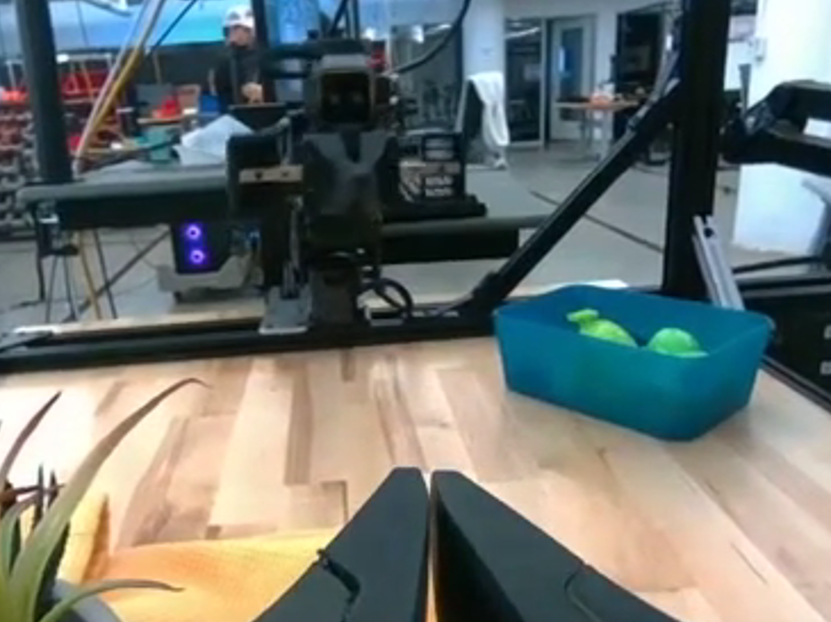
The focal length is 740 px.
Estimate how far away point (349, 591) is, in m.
0.068
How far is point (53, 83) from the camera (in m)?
0.983
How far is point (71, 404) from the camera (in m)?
0.693
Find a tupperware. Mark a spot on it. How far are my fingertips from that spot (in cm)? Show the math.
Where the fingertips would meet: pixel (427, 496), depth ≈ 11.0 cm
Tupperware: pixel (631, 358), depth ≈ 55.6 cm
Forward = object depth − fingertip depth = 55.6 − 11.0 = 44.6 cm
Right of the fingertips ≈ 19.6 cm
Down from the fingertips ≈ -2.5 cm
Distance = √(forward² + right² + down²) = √(44.6² + 19.6² + (-2.5)²) = 48.8 cm
